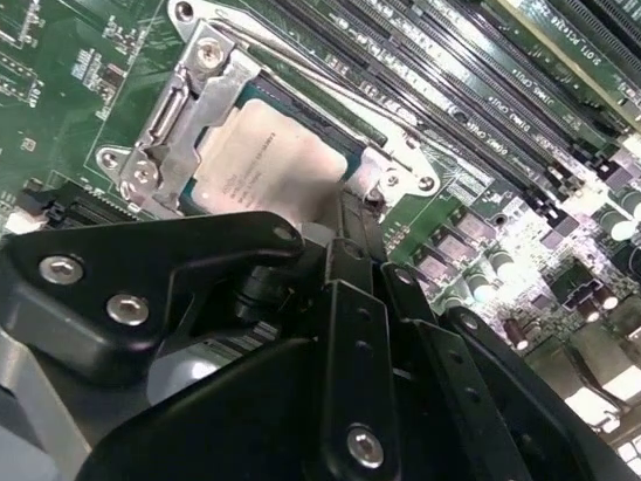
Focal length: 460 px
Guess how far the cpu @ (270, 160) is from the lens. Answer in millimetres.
151 millimetres
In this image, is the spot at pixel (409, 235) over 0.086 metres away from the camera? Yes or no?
yes
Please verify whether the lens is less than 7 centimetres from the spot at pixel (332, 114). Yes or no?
no
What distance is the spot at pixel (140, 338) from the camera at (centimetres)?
6.8 centimetres
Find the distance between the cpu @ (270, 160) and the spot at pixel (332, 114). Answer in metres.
0.025 metres
